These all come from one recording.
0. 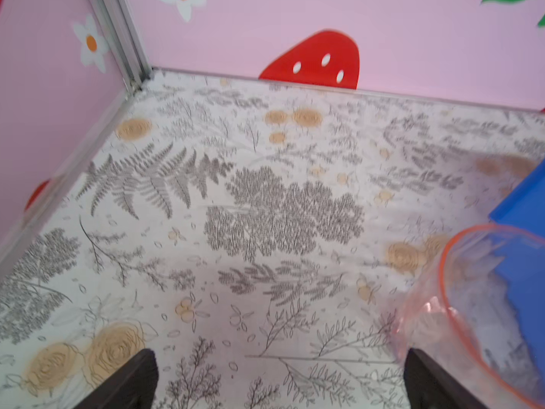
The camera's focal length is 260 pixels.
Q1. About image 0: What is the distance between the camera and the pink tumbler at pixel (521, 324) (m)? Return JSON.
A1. {"estimate_m": 0.181}

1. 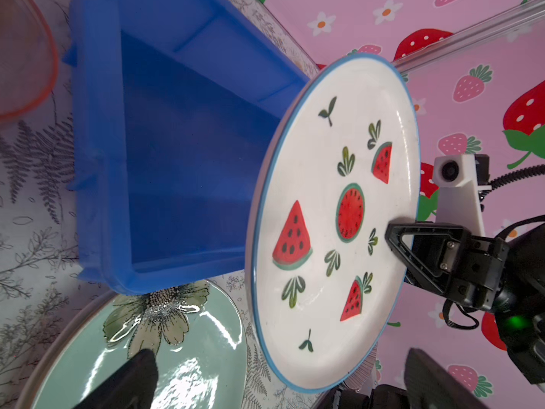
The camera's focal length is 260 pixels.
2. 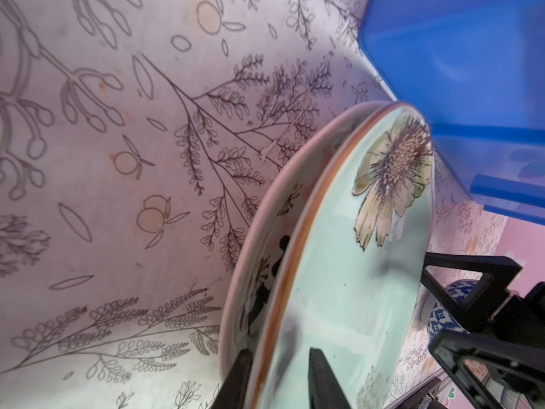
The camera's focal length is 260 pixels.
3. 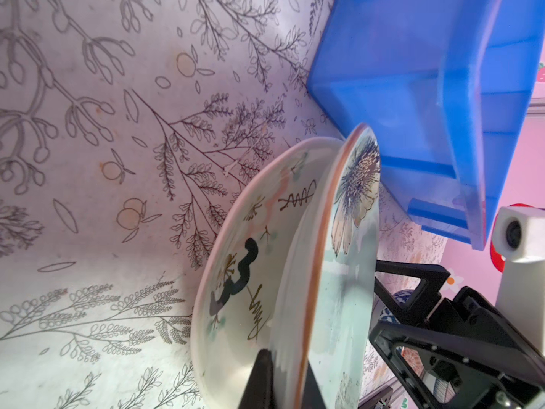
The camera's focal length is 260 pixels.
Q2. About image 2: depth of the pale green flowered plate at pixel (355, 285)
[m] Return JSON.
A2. {"estimate_m": 0.141}

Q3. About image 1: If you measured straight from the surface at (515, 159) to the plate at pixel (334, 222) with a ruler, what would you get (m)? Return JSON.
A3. {"estimate_m": 0.708}

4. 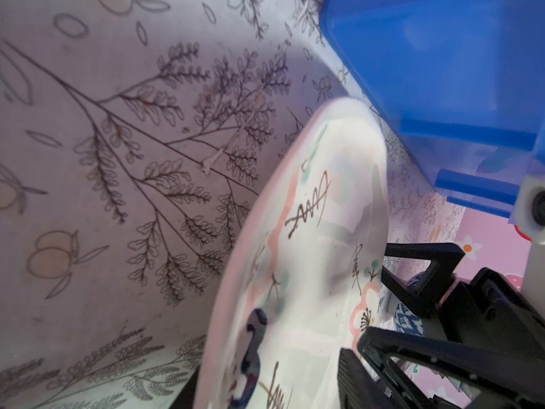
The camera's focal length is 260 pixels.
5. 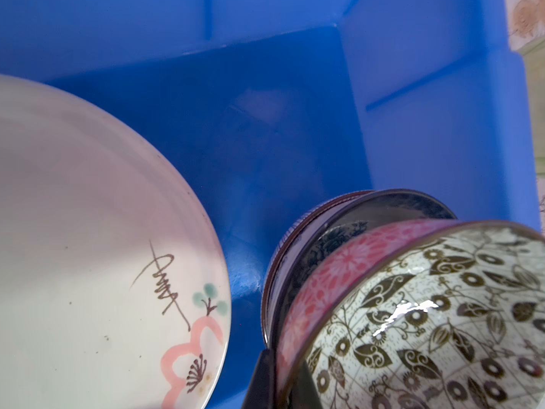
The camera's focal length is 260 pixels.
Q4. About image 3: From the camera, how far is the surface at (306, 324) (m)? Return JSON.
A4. {"estimate_m": 0.071}

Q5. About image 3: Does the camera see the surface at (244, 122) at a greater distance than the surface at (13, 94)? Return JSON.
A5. {"estimate": true}

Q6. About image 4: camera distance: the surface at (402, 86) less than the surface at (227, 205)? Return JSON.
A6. {"estimate": false}

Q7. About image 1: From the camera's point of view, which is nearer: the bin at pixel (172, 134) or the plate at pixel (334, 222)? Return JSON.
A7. {"estimate": "plate"}

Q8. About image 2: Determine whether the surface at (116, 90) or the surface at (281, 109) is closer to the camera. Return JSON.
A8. {"estimate": "surface at (116, 90)"}

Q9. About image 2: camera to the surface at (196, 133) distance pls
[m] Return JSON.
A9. {"estimate_m": 0.099}

